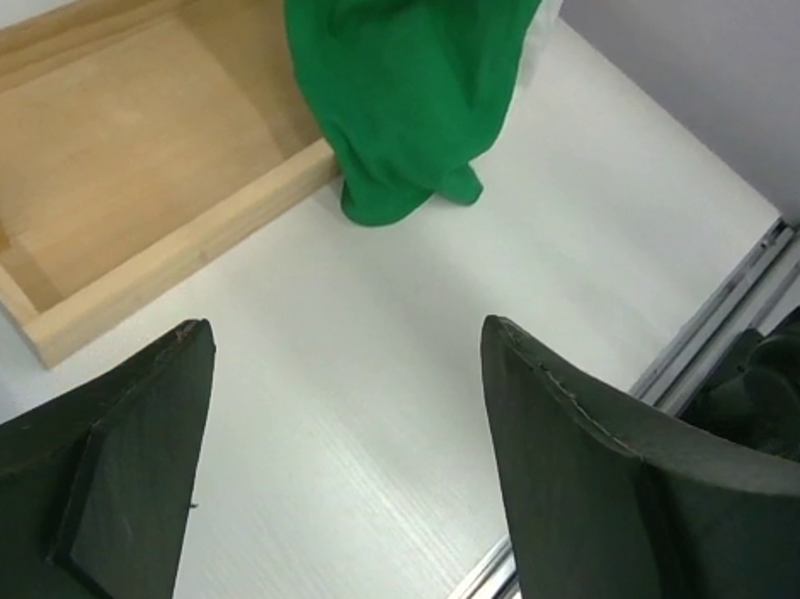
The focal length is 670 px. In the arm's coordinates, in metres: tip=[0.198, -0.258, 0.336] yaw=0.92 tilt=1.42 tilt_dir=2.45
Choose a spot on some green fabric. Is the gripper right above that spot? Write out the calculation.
Green fabric: pixel (409, 19)
Spot straight below the gripper: (232, 539)
Gap right in the image ≈ 0.093 m
Gap up in the image ≈ 0.356 m
Image right, in the arm's axes = (cos(yaw), sin(yaw)) = (cos(0.92), sin(0.92)) = (0.606, 0.796)
Image up, in the arm's axes = (-sin(yaw), cos(yaw)) = (-0.796, 0.606)
Move = gap right · image right + gap up · image up = 0.093 · (0.606, 0.796) + 0.356 · (-0.796, 0.606) = (-0.227, 0.290) m
Target = tip + move = (0.198, -0.258) + (-0.227, 0.290) = (-0.029, 0.032) m
Distance to move = √((-0.227)² + 0.290²) = 0.368 m
Lined up (within 0.02 m)? 0.368 ≥ 0.02, so no
